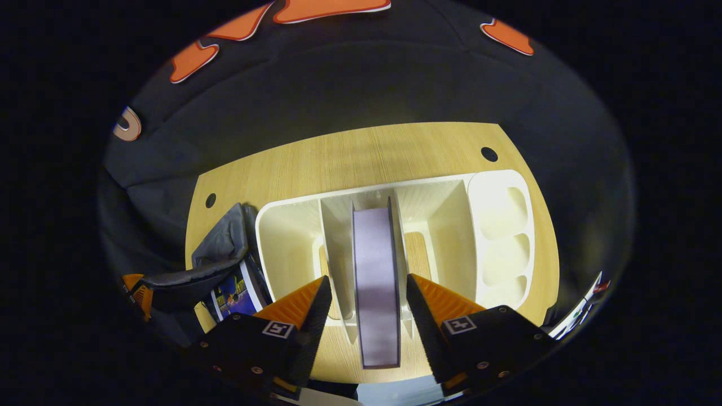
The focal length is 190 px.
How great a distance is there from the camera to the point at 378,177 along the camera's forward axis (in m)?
0.400

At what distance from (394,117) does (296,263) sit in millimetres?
455

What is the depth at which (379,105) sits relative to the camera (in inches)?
14.55

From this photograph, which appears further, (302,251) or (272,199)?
(272,199)

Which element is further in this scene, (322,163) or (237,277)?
(322,163)

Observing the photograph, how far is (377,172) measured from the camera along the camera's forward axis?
405 mm

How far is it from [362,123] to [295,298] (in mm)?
473

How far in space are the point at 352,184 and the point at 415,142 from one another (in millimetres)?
202

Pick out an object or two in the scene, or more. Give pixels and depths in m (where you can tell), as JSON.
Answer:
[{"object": "book", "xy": [375, 248]}, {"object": "table", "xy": [366, 152], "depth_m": 0.426}, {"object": "bookshelf", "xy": [282, 237], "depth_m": 0.260}, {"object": "schoolbag", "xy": [220, 237], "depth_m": 0.371}]

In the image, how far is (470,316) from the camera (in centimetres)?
6.4

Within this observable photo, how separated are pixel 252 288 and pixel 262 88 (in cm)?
45.3

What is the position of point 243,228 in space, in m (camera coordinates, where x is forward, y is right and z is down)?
(0.370, -0.287, 0.056)

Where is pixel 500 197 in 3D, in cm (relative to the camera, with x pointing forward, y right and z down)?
(18.0, 17.6, -1.5)

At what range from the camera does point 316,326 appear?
8.5 centimetres

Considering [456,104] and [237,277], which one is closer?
[237,277]

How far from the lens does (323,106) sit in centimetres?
34.8

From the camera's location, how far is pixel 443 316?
75 mm

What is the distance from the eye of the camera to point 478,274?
16.2cm
